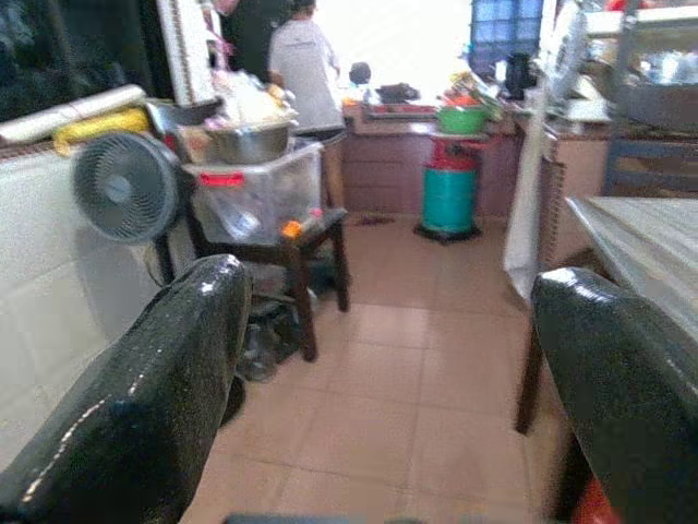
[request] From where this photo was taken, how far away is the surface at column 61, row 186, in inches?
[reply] It's about 39.8 inches away.
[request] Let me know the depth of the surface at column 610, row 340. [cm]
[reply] Roughly 7.3 centimetres.
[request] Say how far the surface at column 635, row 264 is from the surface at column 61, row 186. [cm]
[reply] Estimated: 112.4 centimetres.
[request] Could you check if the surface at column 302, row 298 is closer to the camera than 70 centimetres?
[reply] Nope.
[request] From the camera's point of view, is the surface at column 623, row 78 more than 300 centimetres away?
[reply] Nope.
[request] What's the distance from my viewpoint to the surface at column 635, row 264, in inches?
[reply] I'd estimate 17.5 inches.
